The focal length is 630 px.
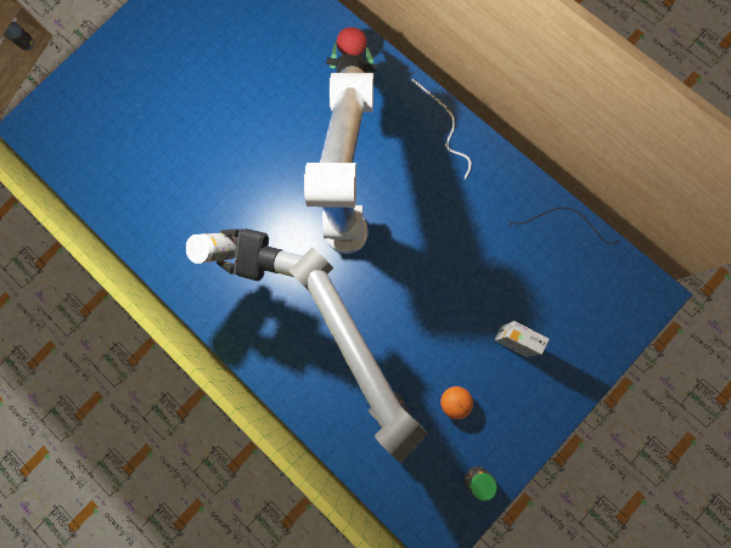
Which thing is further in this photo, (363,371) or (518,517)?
(518,517)

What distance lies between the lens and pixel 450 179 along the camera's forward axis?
1587 millimetres

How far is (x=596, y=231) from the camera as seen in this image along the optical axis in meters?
1.550

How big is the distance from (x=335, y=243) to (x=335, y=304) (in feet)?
1.366

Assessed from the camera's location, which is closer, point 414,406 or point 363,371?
point 363,371

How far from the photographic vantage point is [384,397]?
41.28 inches

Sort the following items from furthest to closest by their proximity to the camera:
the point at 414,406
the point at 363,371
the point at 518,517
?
the point at 518,517, the point at 414,406, the point at 363,371

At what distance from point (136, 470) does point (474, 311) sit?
151.3cm

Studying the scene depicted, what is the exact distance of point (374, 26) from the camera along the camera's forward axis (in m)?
1.922

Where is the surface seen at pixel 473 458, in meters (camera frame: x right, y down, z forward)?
(0.252, 0.430, 1.480)

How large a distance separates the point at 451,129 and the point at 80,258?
0.945 metres

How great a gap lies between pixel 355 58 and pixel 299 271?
55.1cm

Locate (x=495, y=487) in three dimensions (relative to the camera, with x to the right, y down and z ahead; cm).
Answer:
(27.9, 46.0, 136.9)

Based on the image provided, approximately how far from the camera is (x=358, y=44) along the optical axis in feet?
5.004

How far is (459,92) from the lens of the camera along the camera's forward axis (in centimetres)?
185.6

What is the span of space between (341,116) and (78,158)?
0.817 metres

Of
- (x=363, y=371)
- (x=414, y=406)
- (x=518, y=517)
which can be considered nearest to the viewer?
(x=363, y=371)

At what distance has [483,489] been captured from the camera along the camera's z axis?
1.369 m

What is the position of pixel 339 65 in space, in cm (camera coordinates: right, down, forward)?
(-5.9, -48.3, 142.9)

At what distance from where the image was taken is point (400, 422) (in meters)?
1.019

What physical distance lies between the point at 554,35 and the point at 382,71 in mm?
487

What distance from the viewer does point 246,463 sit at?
7.615ft

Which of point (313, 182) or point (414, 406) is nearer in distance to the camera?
point (313, 182)
